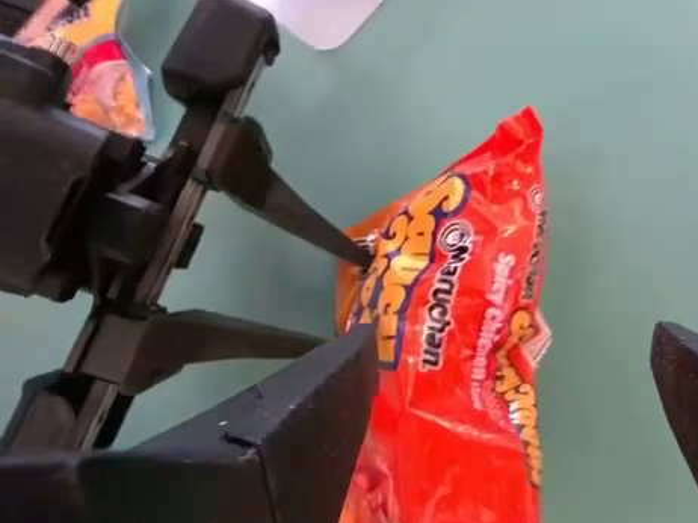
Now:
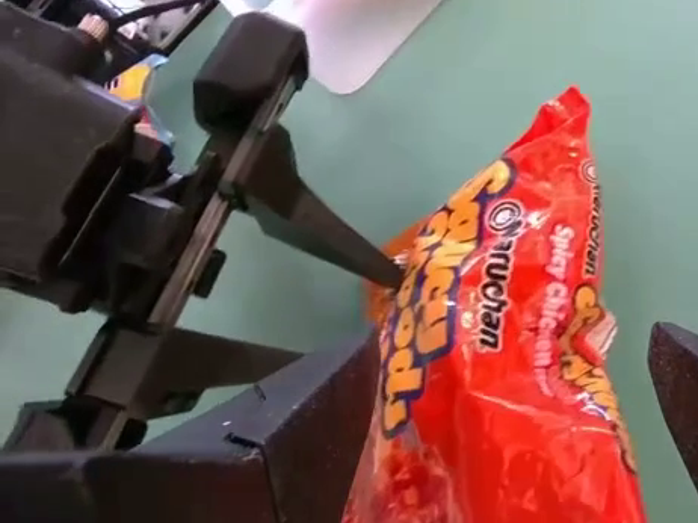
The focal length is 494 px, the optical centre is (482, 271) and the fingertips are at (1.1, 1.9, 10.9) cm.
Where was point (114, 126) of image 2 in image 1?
[87, 157]
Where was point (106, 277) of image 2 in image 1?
[90, 265]
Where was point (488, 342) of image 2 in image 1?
[430, 361]
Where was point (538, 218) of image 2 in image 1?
[484, 244]
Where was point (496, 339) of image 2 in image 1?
[437, 357]
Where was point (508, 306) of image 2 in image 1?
[451, 326]
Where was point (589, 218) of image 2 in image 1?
[531, 245]
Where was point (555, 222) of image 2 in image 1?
[499, 250]
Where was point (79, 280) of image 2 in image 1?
[65, 271]
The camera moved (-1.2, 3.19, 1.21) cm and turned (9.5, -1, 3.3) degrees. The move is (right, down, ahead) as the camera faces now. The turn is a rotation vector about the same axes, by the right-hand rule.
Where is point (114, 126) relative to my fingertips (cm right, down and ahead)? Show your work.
In image 1: (87, 157)
Lens distortion: small
With the camera's turn undone = (87, 157) rotated by (-9.5, 1, -3.3) degrees = (105, 263)
Parallax in y = 263 - 126 = 137 px
Pixels from centre = 263 - 271 = -8 px
Depth = (focal length · move down - pixels from centre · move ahead) / parallax = (494 · 3.19 - (-8) · 1.21) / 137 = (1575.86 - (-9.68)) / 137 = 1585.54 / 137 = 11.6 cm
Right of the camera ≈ -8.8 cm
Down from the camera ≈ -3.5 cm
Offset = (right, down, depth) - fingertips = (-8.8, -3.5, 11.6) - (1.1, 1.9, 10.9) = (-9.9, -5.4, 0.7) cm
Between the fingers? no
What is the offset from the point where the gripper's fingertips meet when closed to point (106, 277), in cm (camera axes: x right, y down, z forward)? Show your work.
In image 1: (90, 265)
Lens distortion: small
With the camera's turn undone = (90, 265) rotated by (-9.5, 1, -3.3) degrees = (101, 370)
Parallax in y = 370 - 277 = 93 px
Pixels from centre = 370 - 271 = 99 px
Depth = (focal length · move down - pixels from centre · move ahead) / parallax = (494 · 3.19 - 99 · 1.21) / 93 = (1575.86 - 119.79) / 93 = 1456.07 / 93 = 15.7 cm
Right of the camera ≈ -12.1 cm
Down from the camera ≈ 0.2 cm
Offset = (right, down, depth) - fingertips = (-12.1, 0.2, 15.7) - (1.1, 1.9, 10.9) = (-13.2, -1.7, 4.8) cm
Between the fingers? no
